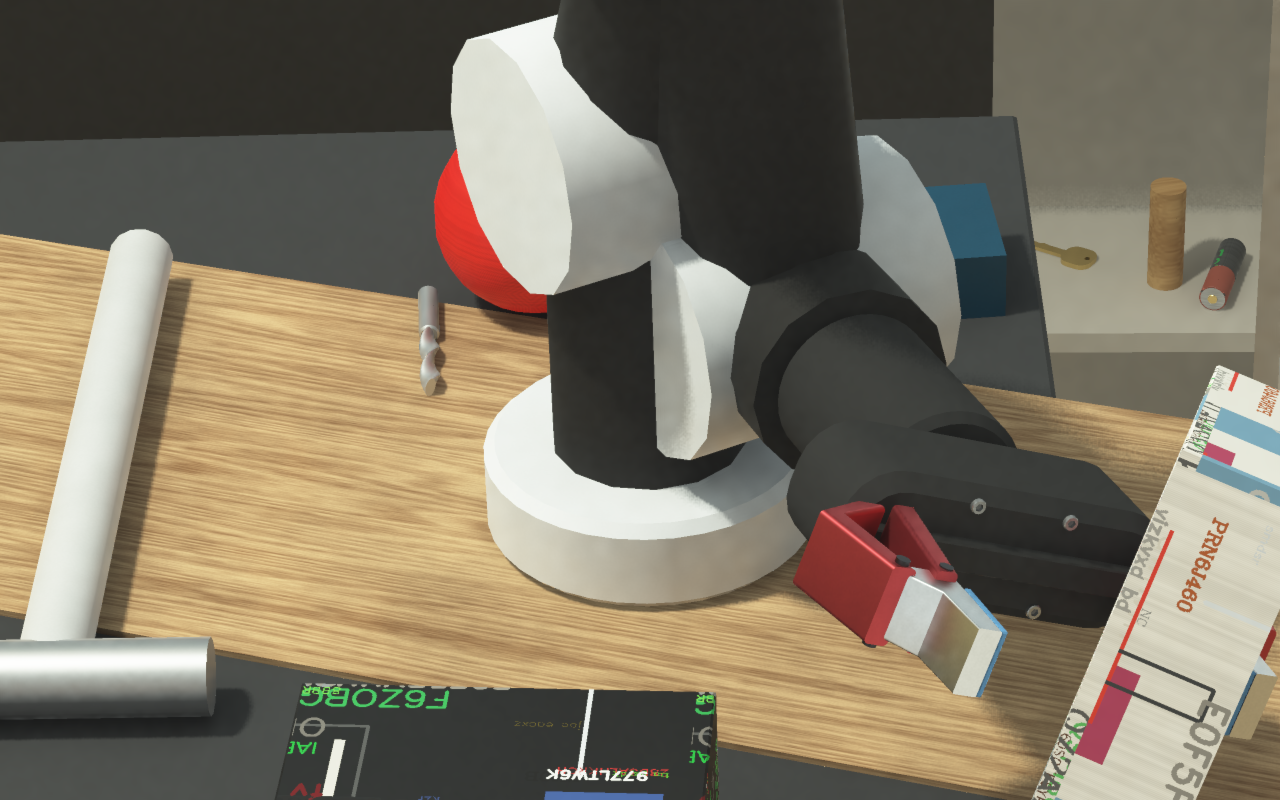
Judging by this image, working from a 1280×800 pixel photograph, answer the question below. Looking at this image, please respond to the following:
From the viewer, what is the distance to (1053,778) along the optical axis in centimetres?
123.2

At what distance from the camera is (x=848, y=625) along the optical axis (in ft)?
4.216

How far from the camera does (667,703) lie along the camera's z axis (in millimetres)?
1347

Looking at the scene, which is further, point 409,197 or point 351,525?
point 409,197

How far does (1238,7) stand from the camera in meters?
2.904

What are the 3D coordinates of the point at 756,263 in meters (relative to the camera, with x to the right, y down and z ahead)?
(0.039, -0.045, 1.450)

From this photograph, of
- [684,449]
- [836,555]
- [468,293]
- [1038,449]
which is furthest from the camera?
[468,293]

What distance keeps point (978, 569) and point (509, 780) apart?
158 millimetres

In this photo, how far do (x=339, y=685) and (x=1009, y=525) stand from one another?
0.214 m

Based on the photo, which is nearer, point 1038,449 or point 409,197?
point 1038,449

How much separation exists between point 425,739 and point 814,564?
0.136 m

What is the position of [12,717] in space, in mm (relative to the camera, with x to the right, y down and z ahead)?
(-212, 107, 1471)

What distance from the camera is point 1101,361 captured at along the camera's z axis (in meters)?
3.060

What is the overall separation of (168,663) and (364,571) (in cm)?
10.7

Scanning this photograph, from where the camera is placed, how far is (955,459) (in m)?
1.352

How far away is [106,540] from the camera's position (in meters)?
1.533

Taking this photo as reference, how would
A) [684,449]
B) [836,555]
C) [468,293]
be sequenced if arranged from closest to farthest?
1. [836,555]
2. [684,449]
3. [468,293]

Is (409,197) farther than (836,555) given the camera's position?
Yes

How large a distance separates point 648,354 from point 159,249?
0.925ft

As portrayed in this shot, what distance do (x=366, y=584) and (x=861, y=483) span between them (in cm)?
27.2

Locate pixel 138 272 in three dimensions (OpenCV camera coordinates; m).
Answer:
(-0.192, -0.049, 1.673)

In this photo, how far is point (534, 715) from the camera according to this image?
1344mm

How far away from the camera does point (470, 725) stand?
134.1 centimetres
